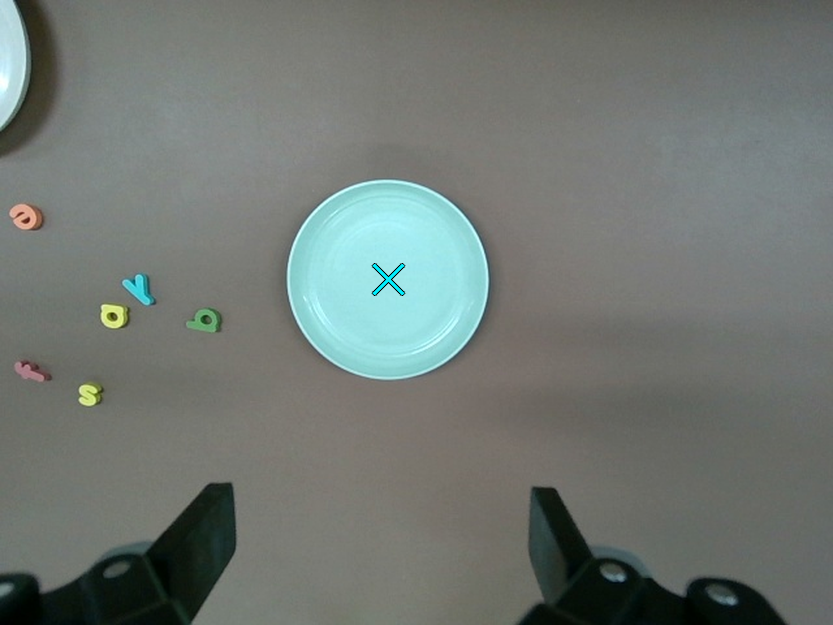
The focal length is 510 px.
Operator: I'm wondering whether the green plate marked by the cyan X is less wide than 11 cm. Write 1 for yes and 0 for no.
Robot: 0
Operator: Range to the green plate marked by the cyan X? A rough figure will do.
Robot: 52 cm
